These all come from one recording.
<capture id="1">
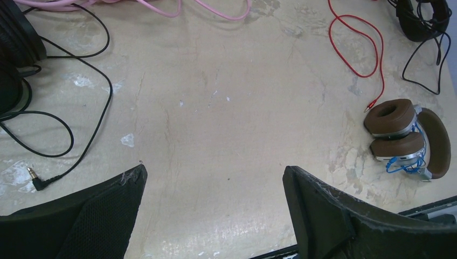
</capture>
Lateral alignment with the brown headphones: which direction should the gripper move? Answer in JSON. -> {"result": "right"}
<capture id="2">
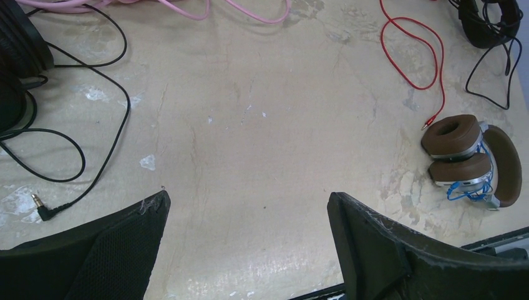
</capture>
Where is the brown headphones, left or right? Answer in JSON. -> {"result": "right"}
